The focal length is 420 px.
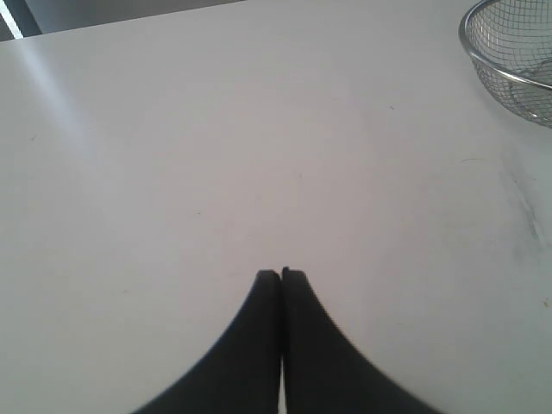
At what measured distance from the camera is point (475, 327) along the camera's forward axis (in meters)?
0.23

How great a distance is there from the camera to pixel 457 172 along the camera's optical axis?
319mm

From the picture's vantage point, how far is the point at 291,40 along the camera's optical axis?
53.6 centimetres

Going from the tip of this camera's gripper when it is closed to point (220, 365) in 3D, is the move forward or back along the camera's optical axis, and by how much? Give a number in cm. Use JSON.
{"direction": "back", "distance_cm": 4.7}

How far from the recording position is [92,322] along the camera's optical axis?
10.31 inches

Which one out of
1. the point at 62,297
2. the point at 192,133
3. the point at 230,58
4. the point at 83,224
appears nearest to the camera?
the point at 62,297

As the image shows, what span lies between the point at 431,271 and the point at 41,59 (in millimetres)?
585

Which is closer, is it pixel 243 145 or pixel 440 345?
pixel 440 345

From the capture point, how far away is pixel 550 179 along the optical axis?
0.30m

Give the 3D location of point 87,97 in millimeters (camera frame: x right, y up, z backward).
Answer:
(-215, 105, -493)

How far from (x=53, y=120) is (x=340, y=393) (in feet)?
1.58

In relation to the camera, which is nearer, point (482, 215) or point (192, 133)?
point (482, 215)

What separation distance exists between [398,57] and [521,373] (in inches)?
13.66

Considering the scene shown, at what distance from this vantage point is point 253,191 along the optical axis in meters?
0.33

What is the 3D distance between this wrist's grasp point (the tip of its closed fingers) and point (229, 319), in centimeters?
14.1

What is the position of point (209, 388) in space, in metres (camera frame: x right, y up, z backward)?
(-0.010, -0.030, -0.065)

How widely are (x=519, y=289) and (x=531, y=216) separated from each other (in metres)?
0.06

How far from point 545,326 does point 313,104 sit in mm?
269

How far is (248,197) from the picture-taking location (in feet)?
1.08

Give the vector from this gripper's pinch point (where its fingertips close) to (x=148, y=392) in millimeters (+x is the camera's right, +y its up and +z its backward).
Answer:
(-68, -75, -105)

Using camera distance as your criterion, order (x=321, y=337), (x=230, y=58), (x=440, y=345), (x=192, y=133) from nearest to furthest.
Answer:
1. (x=321, y=337)
2. (x=440, y=345)
3. (x=192, y=133)
4. (x=230, y=58)

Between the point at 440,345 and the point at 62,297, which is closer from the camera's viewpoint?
the point at 440,345

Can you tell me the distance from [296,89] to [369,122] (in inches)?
3.90

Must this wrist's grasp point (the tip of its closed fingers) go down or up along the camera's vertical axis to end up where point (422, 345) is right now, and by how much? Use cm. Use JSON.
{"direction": "down", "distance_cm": 5.1}

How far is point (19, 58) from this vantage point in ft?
2.00

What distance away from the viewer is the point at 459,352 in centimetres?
21.9

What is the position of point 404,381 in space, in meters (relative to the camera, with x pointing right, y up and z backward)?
(0.064, -0.096, -0.212)
